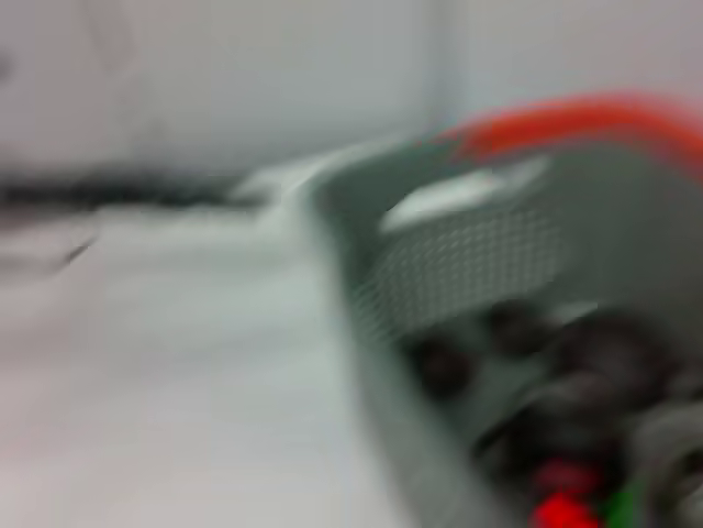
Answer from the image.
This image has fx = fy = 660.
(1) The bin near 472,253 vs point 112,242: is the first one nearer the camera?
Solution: yes
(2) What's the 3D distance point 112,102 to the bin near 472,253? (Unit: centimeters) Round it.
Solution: 42 centimetres
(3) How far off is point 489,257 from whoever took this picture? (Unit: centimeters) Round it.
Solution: 50 centimetres from the camera.
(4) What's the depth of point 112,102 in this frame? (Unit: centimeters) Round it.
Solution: Somewhere near 69 centimetres.
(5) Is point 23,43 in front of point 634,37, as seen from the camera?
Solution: yes
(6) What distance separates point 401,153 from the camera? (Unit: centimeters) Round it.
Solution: Looks like 42 centimetres.
